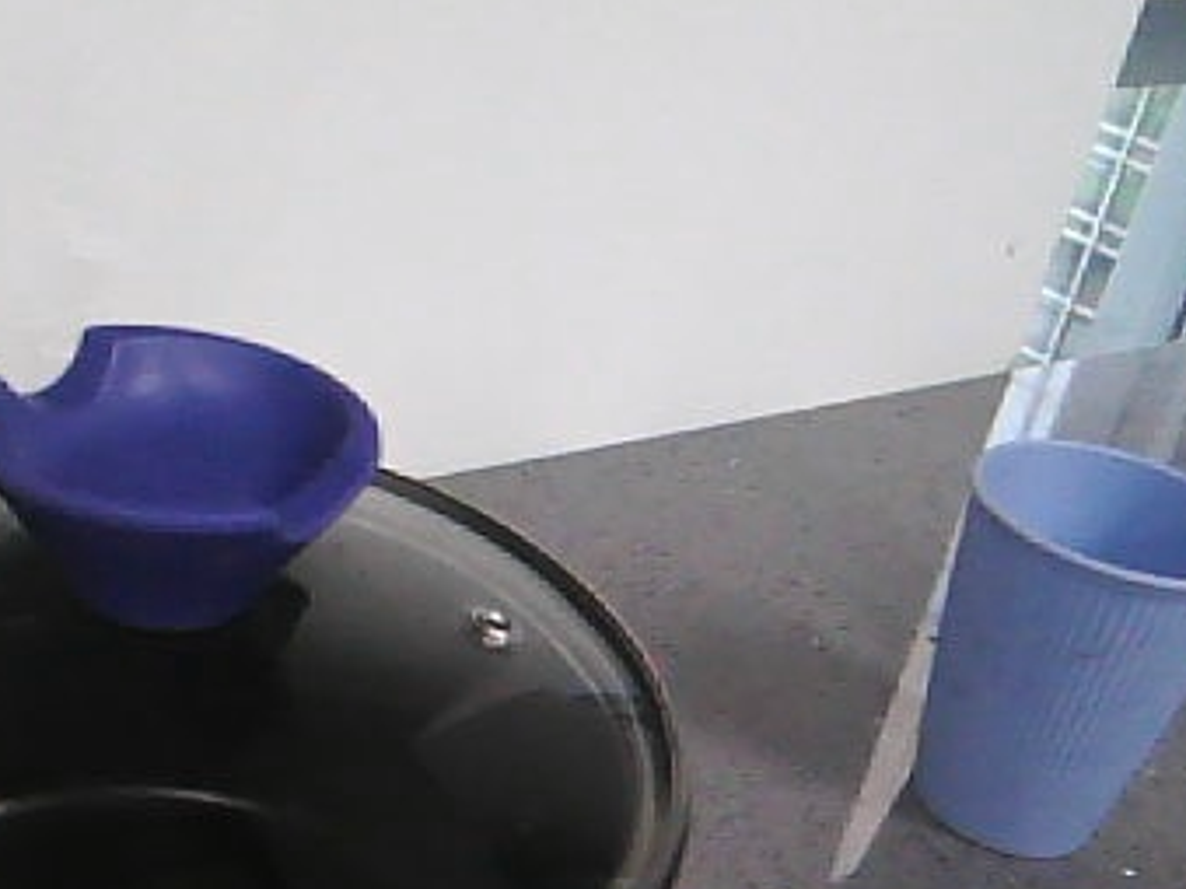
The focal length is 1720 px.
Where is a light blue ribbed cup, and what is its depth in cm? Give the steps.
Pixel: (1033, 701)
Opposite edges: (1041, 857), (1138, 455)
Size in the image = sqrt((1138 - 1041)^2 + (857 - 455)^2) = 414 px
Real size ≈ 12.1 cm
Distance from the camera = focal length * real size / size in the image = 1720 * 12.1 / 414 = 50.3 cm
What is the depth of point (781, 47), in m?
0.640
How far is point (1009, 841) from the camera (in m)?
0.513
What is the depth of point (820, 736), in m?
0.555
